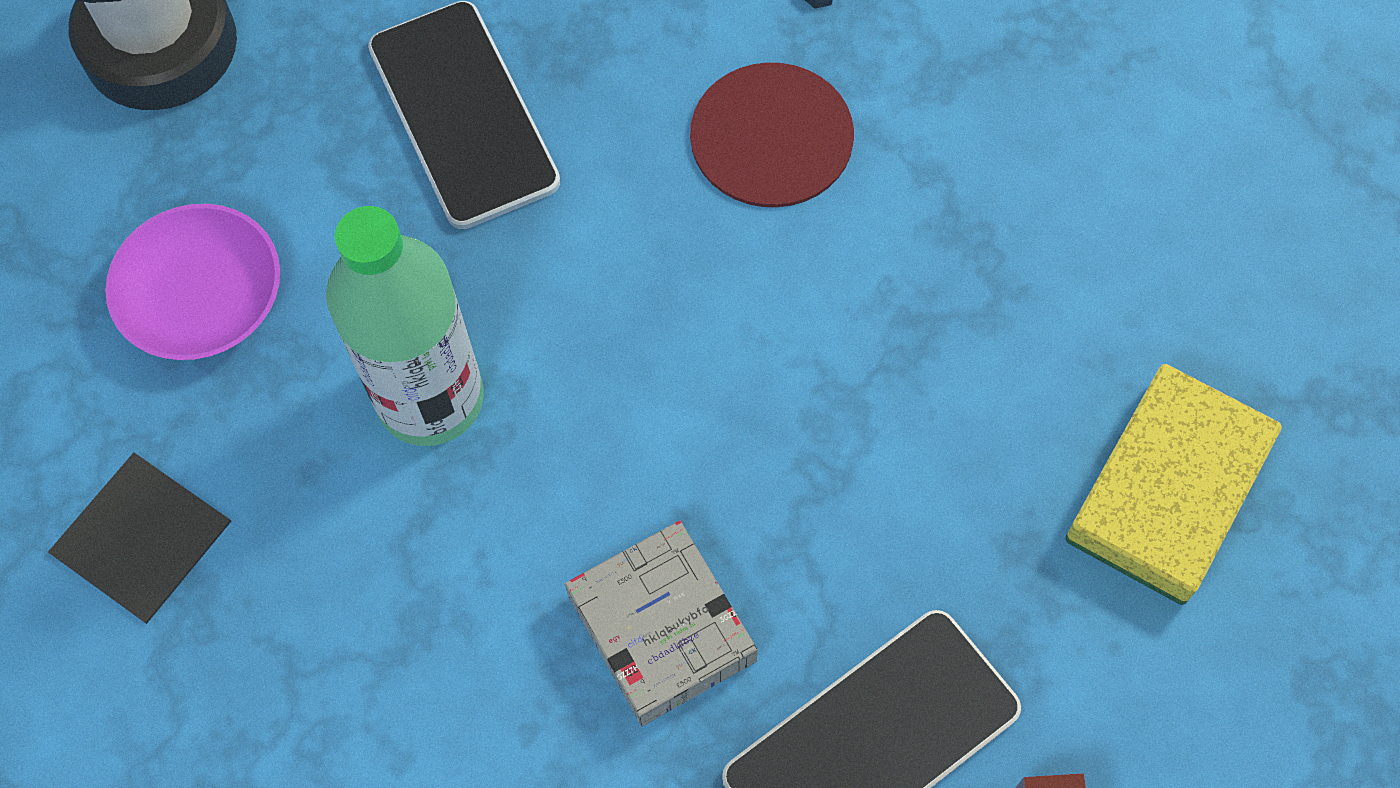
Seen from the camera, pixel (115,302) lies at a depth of 1.042 m.
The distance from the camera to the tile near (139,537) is 1.002 m.
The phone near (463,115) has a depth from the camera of 1.098 m.
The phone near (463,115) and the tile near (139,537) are 0.313 m apart.
